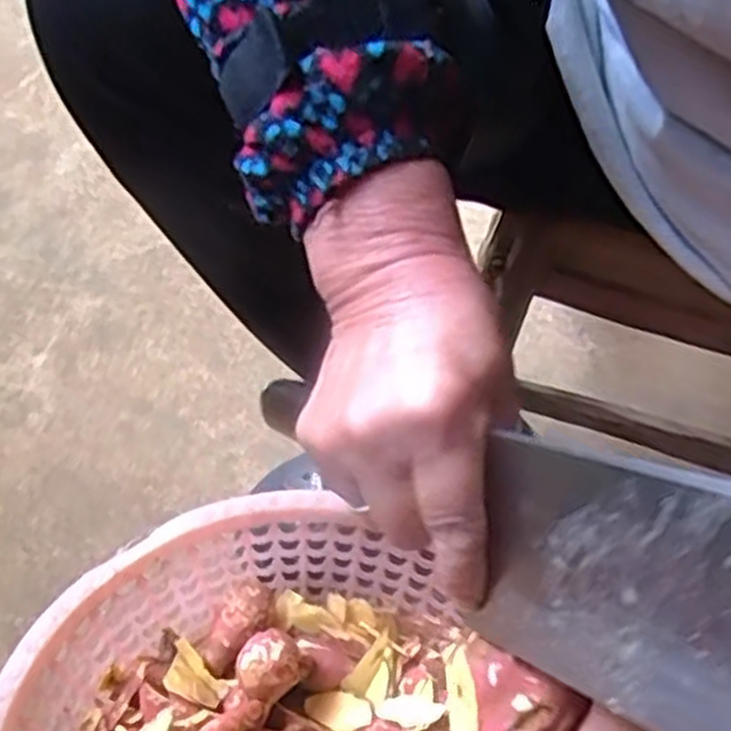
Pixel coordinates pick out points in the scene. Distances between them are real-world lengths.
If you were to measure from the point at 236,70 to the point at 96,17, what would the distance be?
0.161m

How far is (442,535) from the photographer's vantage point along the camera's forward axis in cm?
27.0

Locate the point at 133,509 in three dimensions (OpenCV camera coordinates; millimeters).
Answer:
(-194, 124, 678)

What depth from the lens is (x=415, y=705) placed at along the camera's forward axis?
0.521m

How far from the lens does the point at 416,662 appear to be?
54.3cm

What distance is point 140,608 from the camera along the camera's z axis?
1.755 ft

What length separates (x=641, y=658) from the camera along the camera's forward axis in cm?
22.8

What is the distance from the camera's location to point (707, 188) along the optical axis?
0.376 meters

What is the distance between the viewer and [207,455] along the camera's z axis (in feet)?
2.352

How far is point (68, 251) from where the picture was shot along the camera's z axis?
0.879 metres

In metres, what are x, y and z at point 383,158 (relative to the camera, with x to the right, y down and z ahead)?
(0.005, -0.062, 0.297)

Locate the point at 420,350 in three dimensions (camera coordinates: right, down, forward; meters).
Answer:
(0.017, -0.001, 0.273)

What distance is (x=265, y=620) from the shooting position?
54.9 centimetres
